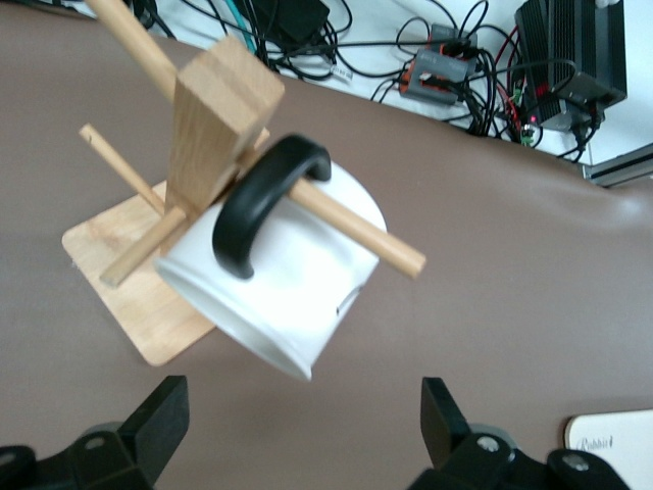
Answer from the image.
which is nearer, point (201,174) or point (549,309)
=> point (201,174)
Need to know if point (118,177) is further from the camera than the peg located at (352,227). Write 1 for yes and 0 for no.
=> 1
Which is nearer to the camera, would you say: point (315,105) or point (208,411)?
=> point (208,411)
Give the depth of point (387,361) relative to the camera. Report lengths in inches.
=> about 19.9 in
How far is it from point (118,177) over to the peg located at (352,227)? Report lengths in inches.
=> about 14.6 in
